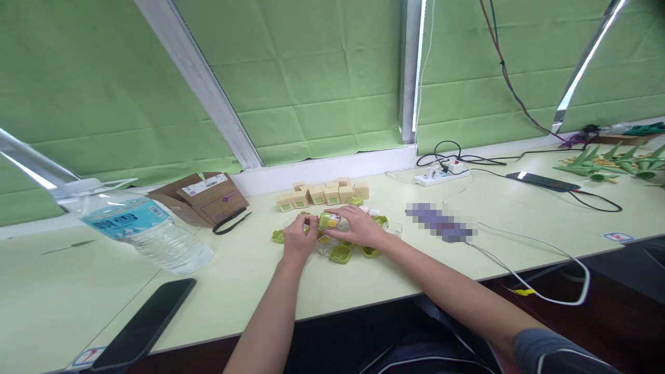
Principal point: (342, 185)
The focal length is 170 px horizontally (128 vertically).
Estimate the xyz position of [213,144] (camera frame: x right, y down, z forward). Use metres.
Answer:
(-0.562, -0.235, 0.726)

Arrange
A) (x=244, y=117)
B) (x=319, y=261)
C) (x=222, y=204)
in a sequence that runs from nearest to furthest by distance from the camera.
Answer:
(x=319, y=261)
(x=222, y=204)
(x=244, y=117)

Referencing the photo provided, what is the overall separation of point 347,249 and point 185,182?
0.649 meters

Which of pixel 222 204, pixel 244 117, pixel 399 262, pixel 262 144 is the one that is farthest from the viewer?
pixel 262 144

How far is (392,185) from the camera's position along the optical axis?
697 millimetres

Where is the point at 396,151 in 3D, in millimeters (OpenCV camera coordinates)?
(264, -218, 807)

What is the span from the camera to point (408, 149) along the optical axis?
0.808 metres

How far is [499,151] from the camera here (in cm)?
84.1

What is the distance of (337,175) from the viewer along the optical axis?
79.7cm

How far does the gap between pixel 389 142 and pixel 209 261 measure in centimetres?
87.5

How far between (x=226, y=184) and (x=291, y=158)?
0.332 metres

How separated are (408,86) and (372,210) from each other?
68.0 centimetres

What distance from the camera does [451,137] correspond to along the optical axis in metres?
0.785

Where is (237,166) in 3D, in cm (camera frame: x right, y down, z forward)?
(-48.4, -11.3, 76.9)

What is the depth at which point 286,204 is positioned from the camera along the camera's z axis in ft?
1.978

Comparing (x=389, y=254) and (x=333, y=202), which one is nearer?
(x=389, y=254)

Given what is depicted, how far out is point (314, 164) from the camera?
30.43 inches

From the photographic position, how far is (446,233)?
0.425 meters

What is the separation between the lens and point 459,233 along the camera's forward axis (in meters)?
0.413

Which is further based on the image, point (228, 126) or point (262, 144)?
point (262, 144)

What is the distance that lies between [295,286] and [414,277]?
21.5 centimetres

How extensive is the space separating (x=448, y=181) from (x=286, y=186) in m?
0.699
